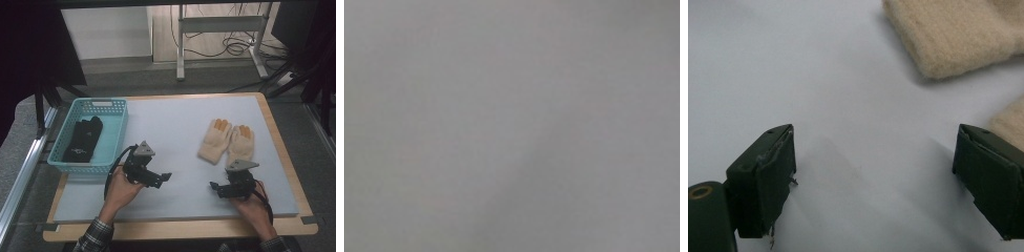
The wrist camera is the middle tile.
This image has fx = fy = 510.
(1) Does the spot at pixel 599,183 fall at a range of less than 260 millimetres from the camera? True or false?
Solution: true
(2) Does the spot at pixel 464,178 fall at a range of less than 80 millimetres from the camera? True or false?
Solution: false
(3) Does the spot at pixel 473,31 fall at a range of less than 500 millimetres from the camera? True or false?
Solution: true
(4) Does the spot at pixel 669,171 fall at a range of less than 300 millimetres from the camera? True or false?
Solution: true
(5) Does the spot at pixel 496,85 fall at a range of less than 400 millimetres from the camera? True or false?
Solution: true
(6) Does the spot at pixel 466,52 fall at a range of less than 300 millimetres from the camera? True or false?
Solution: true
